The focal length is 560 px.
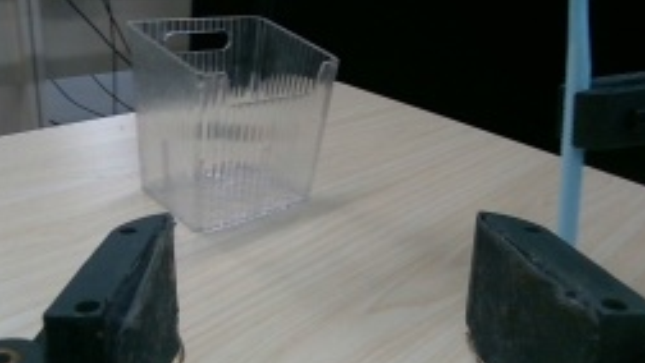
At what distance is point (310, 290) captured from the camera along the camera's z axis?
12.37 inches

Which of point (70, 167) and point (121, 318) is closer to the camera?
point (121, 318)

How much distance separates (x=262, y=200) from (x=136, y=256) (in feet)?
0.960

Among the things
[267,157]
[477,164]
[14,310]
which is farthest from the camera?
[477,164]

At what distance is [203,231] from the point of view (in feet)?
1.145

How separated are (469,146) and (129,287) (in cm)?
53.1

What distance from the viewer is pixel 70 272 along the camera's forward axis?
0.967 feet

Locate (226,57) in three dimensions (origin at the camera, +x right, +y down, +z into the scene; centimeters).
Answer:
(-7.2, -9.1, 41.1)

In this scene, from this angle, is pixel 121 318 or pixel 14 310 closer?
pixel 121 318

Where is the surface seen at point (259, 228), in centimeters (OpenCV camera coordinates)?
(-4.2, 3.2, 36.7)

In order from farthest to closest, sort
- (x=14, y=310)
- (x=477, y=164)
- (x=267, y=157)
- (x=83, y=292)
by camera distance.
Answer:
(x=477, y=164) > (x=267, y=157) > (x=14, y=310) > (x=83, y=292)

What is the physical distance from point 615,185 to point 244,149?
0.377 m

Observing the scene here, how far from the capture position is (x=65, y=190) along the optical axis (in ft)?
1.233

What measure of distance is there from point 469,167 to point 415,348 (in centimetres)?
27.6

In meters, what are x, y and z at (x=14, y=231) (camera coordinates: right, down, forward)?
(-0.187, 0.030, 0.322)

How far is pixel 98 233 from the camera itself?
0.334 m

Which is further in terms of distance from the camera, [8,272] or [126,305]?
[8,272]

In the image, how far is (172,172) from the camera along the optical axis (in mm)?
351

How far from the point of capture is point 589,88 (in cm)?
24.0

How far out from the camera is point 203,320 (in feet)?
0.905

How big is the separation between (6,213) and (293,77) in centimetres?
21.1

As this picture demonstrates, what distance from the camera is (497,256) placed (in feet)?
0.301

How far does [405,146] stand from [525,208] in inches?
5.25
